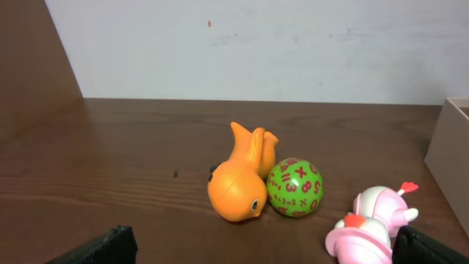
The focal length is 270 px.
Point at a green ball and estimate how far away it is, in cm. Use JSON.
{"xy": [294, 180], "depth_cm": 29.6}
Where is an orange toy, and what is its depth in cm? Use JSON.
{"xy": [236, 187], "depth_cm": 29.5}
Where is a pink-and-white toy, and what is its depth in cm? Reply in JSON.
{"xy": [356, 241], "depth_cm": 24.4}
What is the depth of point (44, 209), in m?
0.352
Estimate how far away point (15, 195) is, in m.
0.380
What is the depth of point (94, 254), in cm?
7.6
